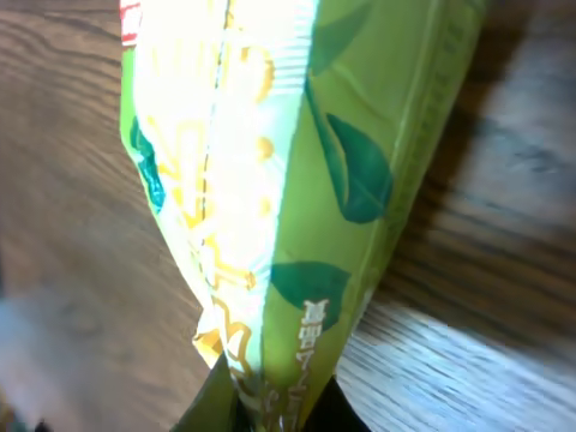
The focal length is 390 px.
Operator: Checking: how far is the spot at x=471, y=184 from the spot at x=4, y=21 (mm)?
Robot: I get 241 mm.
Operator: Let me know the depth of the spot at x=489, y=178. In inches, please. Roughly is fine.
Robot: It's about 3 in away.
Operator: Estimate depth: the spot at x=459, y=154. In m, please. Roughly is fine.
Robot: About 0.09 m.
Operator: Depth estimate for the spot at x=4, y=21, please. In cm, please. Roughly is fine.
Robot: That's 20 cm.
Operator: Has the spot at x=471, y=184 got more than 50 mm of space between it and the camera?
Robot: yes
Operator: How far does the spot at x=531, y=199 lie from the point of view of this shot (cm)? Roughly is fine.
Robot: Its depth is about 8 cm.
